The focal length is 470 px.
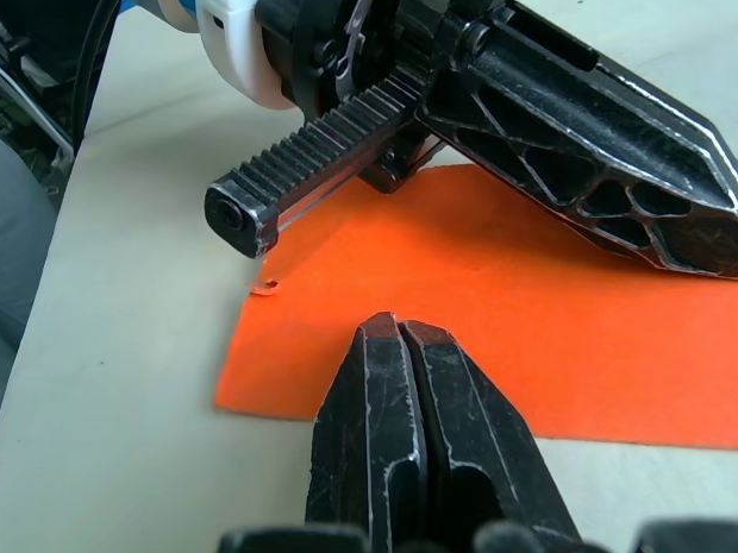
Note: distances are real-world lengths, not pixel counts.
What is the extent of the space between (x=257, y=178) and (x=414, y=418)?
1.97 inches

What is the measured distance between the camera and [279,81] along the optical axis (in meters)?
0.117

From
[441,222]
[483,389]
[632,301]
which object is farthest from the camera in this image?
[441,222]

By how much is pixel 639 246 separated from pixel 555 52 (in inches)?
1.60

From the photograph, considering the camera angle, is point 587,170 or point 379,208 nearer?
point 587,170

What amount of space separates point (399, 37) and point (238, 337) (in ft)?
0.241

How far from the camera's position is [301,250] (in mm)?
116

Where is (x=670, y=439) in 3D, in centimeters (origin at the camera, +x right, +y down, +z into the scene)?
(5.1, 2.8, 7.8)

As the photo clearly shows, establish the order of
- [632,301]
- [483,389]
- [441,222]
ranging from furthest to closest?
[441,222]
[632,301]
[483,389]

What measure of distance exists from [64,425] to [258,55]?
97mm

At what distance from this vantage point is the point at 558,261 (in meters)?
0.100

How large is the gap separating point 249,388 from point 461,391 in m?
0.051

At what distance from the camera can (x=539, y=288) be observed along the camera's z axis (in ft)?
0.318

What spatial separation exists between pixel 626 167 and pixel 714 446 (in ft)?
0.160

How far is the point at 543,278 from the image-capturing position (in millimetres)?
98

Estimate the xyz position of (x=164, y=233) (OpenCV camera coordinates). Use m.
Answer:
(-0.060, -0.013, 0.137)

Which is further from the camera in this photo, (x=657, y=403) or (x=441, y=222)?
(x=441, y=222)

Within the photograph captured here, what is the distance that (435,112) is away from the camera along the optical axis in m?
0.094

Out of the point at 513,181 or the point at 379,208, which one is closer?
the point at 513,181

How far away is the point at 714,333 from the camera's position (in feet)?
0.280

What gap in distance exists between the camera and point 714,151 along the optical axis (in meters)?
0.081

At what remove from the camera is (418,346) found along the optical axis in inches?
2.96

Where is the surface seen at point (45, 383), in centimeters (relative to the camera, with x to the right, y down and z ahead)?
(-8.0, 2.6, 11.4)
